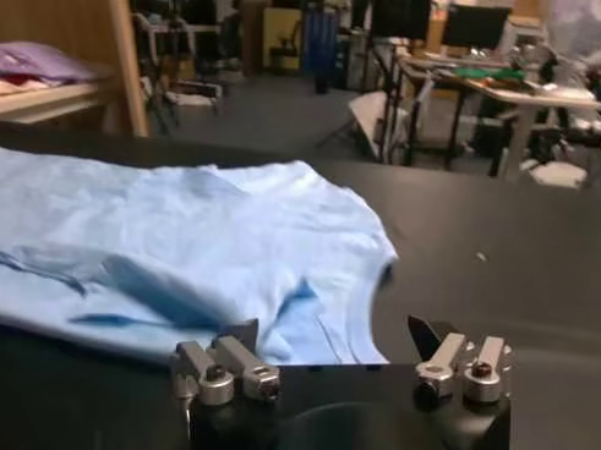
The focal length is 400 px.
### What's the additional depth of the shirt seen at x=141, y=231 compared with the surface at x=353, y=314, in inches? Answer in JSON.
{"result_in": 3.9}

### Looking at this photo, what's the depth of the surface at x=349, y=209, in inches? Answer in JSON.
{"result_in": 18.1}

### Find out if the surface at x=506, y=160 is farther than 35 inches from the camera
Answer in JSON.
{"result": true}

### Report the point-to-point distance between the shirt seen at x=141, y=231 and the surface at x=377, y=268. Give it in inches. Answer in JSON.
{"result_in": 9.2}

### Figure out whether the surface at x=425, y=235 or the surface at x=377, y=268 is nearer the camera. Answer in JSON.
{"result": "surface at x=377, y=268"}

### Does the surface at x=476, y=80 lie farther from the camera than the surface at x=542, y=56? Answer in JSON.
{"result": false}

